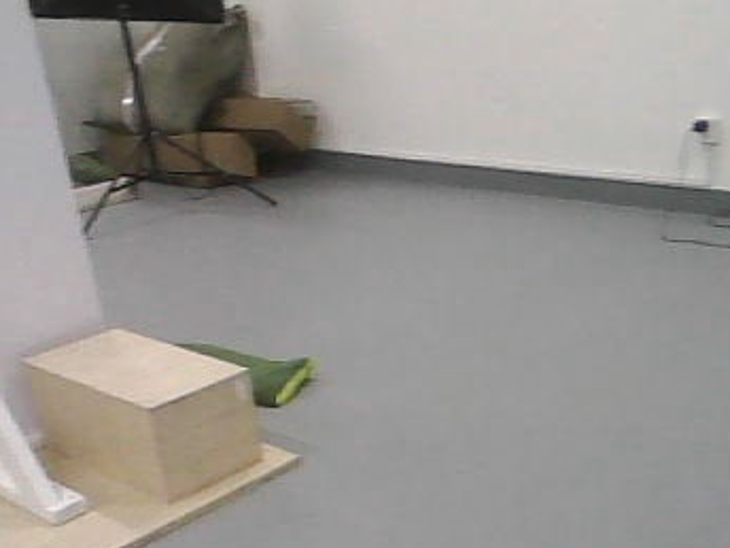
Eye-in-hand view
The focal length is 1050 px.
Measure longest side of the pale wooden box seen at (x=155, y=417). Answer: 53 cm or so.
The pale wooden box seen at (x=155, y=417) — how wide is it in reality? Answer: It's about 30 cm across.
